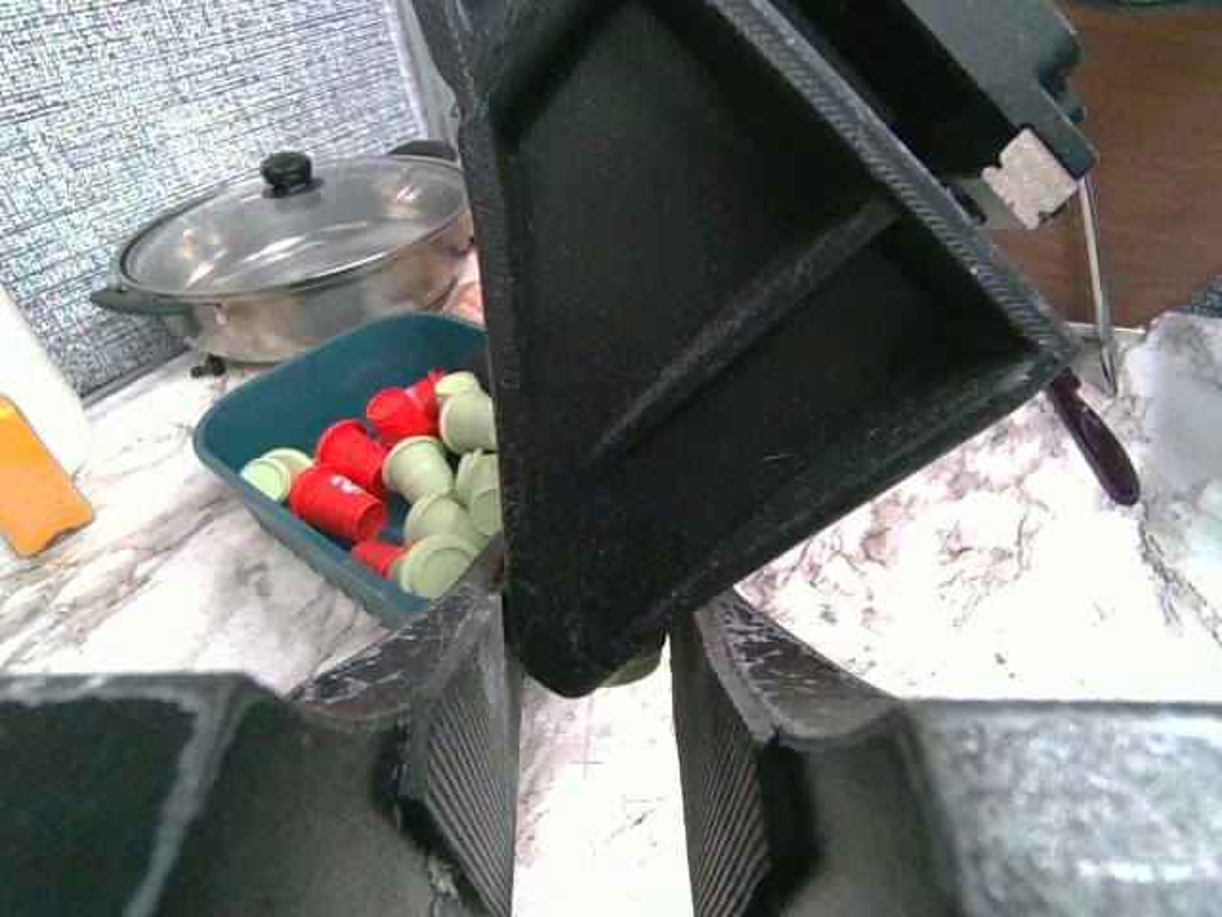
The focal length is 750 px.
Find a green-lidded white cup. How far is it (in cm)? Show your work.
Location: (417, 469)
Endpoints: (385, 478), (445, 460)
Size in pixels = sqrt((445 - 385)^2 + (478 - 460)^2) = 63 px
True size: about 3.4 cm
Distance from the camera = focal length * true size / size in pixels = 750 * 3.4 / 63 = 40.5 cm
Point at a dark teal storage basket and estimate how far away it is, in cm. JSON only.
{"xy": [325, 386], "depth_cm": 44.8}
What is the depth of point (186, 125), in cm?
62.3
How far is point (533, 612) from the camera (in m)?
0.104
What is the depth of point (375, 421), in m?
0.411
